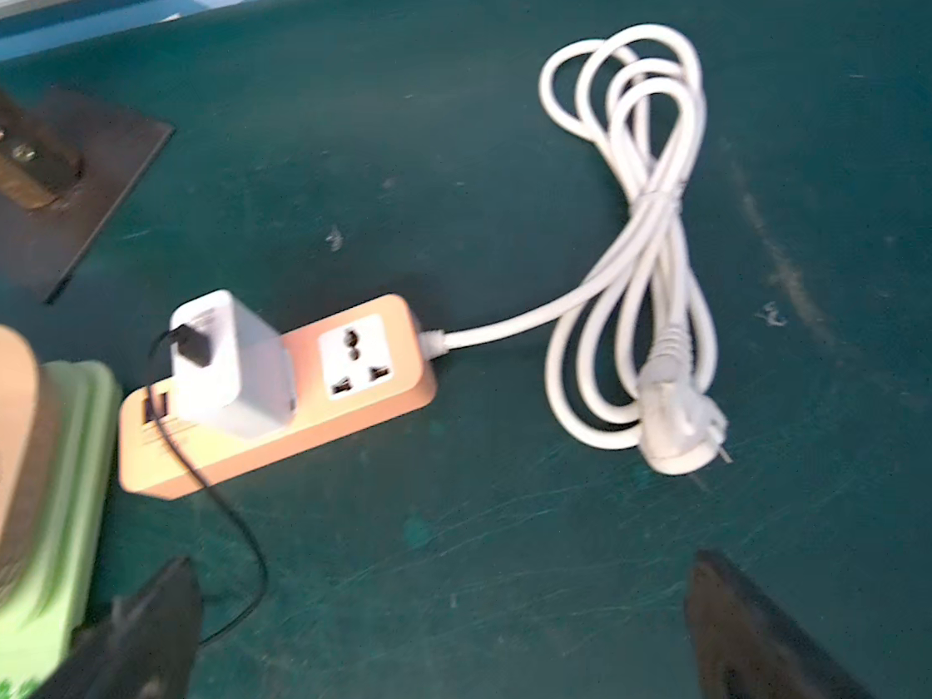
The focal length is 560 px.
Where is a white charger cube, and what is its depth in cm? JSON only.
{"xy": [239, 393], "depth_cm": 23.3}
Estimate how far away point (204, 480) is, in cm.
28.3
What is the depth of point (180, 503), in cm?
30.0
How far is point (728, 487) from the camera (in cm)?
25.1
